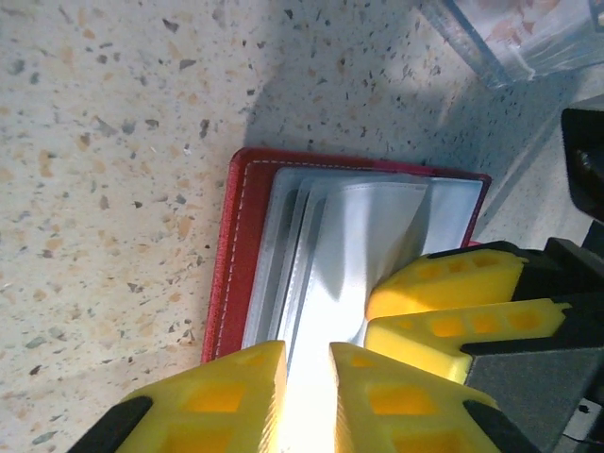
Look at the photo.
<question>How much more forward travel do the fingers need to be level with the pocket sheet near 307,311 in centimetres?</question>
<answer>3.4 cm</answer>
